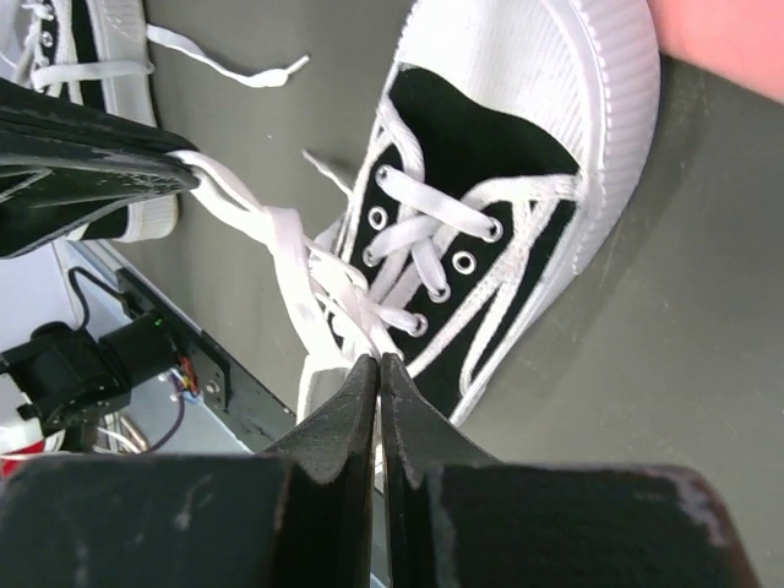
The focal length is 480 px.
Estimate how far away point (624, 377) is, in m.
0.209
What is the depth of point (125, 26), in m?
0.305
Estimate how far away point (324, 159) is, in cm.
26.8
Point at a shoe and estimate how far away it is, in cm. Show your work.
Location: (512, 131)
Edge pixels: (287, 307), (658, 75)
Span in pixels = sqrt((658 - 287)^2 + (307 - 75)^2) = 438 px
True span: about 13.6 cm
Distance from the camera = focal length * true span / span in pixels = 480 * 13.6 / 438 = 14.9 cm
